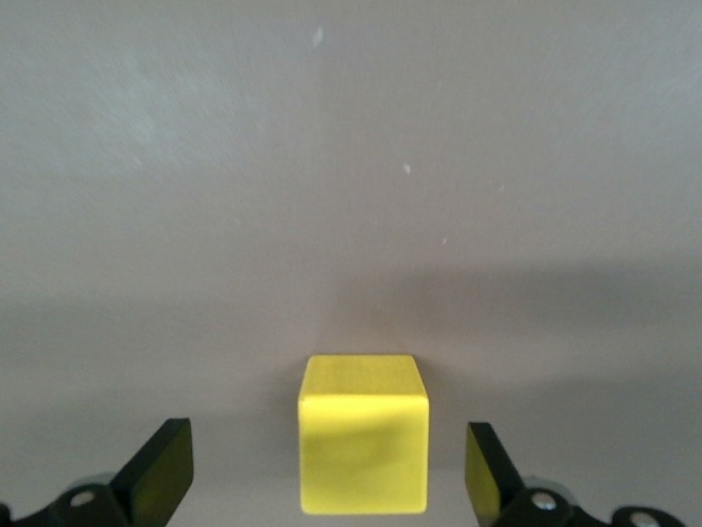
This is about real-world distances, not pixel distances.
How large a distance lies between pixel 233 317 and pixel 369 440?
8.8 centimetres

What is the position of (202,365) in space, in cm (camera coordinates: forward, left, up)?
(22.7, 7.1, -4.9)

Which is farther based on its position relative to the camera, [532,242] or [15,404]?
[15,404]

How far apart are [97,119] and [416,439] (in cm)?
19.4

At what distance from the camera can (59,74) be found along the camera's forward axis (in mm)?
209

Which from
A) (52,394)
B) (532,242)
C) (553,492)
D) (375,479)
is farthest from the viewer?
(52,394)

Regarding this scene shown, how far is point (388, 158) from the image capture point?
207 mm

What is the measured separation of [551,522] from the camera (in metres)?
0.10

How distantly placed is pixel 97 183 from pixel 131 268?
42 mm

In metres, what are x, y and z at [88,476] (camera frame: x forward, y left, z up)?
(0.237, 0.132, -0.107)

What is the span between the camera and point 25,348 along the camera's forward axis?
230mm

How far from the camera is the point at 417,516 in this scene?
9.18 inches

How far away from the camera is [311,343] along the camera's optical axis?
222mm

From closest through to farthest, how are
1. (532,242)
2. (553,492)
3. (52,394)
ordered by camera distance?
(553,492) → (532,242) → (52,394)

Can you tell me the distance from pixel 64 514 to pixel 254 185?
143mm

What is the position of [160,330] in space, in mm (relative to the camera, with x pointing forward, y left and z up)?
(225, 91, -32)

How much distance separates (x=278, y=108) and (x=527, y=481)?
208 mm

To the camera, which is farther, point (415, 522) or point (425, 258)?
point (415, 522)

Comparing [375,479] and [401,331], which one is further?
[401,331]

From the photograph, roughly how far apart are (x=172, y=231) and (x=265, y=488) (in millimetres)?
135

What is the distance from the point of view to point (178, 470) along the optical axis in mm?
141

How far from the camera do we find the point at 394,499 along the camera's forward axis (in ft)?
0.58

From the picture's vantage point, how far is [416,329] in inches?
8.59
